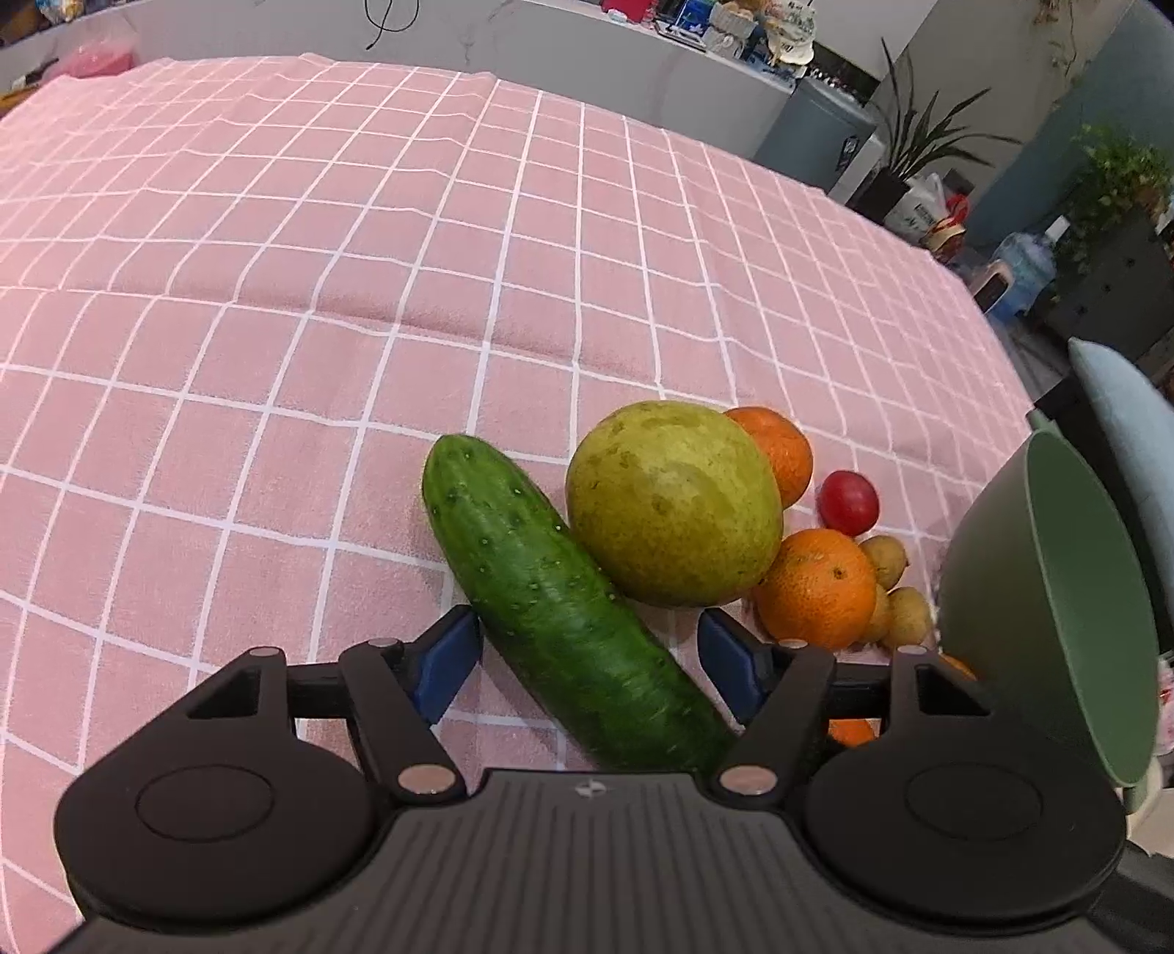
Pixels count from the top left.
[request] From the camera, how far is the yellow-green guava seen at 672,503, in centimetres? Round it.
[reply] It's 15 centimetres away.
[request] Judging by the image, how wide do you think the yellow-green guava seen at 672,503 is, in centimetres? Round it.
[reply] It's about 7 centimetres across.
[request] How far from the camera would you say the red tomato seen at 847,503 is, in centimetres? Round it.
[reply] About 23 centimetres.
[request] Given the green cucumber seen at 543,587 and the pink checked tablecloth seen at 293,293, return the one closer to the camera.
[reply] The green cucumber, by the look of it.
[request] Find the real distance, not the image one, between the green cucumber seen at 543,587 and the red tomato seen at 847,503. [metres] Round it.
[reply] ~0.15 metres
